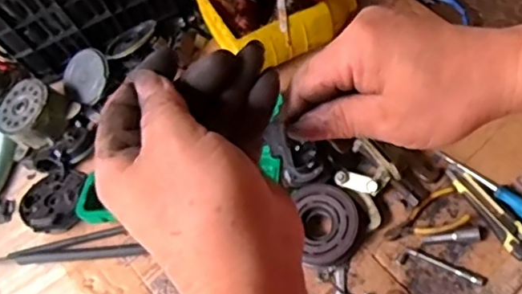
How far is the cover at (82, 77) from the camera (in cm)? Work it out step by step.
Edge pixels: (87, 48), (87, 106)
Real span across the line of sight ≈ 9.7 cm
Apparent span = 106 − 48 = 58 px
Focal length ≈ 590 px
Depth = focal length × real span ÷ apparent span = 590 × 9.7 ÷ 58 = 98.7 cm
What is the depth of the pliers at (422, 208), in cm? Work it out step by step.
Edge pixels: (386, 238), (450, 185)
Real span across the line of sight ≈ 11.5 cm
Apparent span = √((450 − 386)² + (238 − 185)²) = 83 px
Depth = focal length × real span ÷ apparent span = 590 × 11.5 ÷ 83 = 81.7 cm
